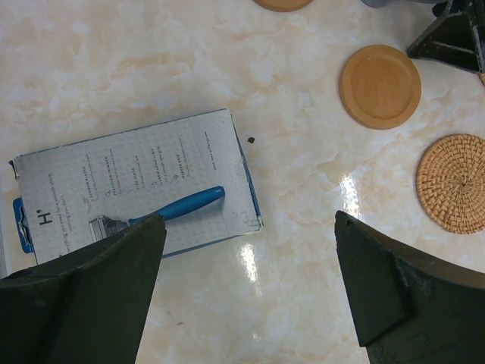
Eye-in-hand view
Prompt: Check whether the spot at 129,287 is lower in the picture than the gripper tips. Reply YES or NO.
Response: YES

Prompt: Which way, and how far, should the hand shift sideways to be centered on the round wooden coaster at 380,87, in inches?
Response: 5.4 right

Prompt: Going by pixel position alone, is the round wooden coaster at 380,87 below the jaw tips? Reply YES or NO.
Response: NO

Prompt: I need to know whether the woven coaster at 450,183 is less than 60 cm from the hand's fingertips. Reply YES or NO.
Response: YES

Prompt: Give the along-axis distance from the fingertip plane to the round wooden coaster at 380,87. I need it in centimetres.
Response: 19.6

